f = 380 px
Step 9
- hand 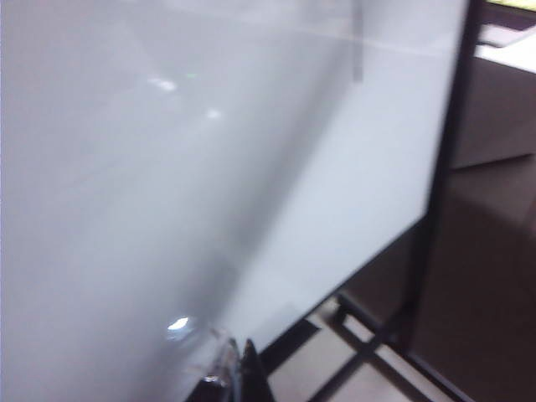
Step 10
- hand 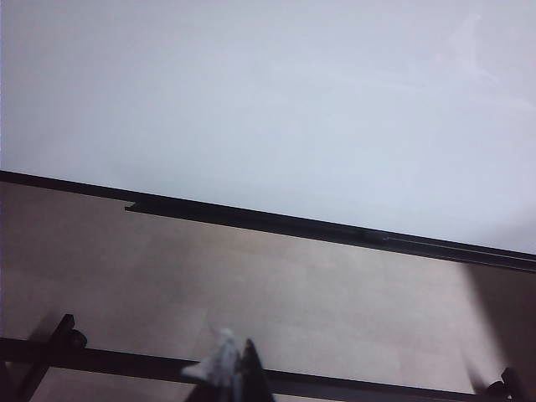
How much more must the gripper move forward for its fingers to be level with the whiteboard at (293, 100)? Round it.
15 inches
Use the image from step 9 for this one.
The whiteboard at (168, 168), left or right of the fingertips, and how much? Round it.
3 inches left
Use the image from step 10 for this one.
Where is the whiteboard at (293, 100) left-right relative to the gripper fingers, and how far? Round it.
1 inch right
